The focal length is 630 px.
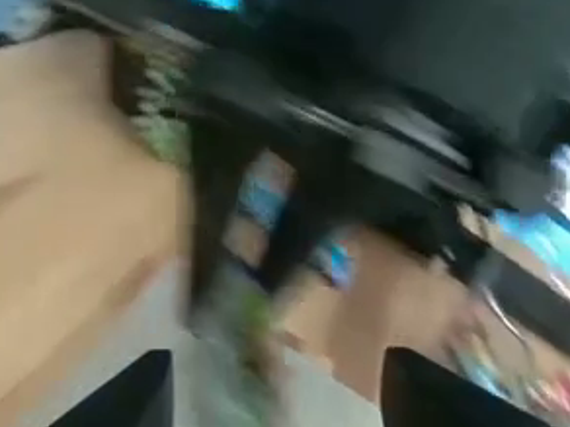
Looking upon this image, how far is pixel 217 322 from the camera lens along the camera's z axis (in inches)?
7.96

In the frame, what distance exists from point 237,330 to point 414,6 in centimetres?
10.6

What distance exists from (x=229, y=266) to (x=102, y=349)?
0.167 metres

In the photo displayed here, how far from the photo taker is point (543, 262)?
763 millimetres

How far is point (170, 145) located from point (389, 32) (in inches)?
14.70

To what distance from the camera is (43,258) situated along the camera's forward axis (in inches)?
14.37

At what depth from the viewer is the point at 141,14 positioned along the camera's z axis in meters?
0.164

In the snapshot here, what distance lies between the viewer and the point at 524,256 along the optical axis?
0.746 meters

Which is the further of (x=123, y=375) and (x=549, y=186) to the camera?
(x=549, y=186)

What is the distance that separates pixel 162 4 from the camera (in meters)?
0.171

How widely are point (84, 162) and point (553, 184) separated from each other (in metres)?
0.341

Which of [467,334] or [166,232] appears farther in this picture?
[467,334]

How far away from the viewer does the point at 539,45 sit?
155 millimetres

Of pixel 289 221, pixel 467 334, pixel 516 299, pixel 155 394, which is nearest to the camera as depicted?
pixel 155 394

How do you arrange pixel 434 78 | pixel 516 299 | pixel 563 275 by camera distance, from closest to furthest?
pixel 434 78 < pixel 516 299 < pixel 563 275

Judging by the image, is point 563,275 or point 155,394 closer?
point 155,394

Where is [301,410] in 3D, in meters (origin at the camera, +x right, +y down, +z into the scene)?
(0.010, 0.121, 0.384)

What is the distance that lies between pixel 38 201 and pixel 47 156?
54mm

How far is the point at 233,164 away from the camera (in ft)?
0.627

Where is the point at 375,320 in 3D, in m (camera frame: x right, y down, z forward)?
(0.070, 0.085, 0.505)

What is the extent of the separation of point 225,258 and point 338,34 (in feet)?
0.247

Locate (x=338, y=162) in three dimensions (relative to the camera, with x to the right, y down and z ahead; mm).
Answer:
(15, -15, 192)

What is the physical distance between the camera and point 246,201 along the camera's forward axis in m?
0.202
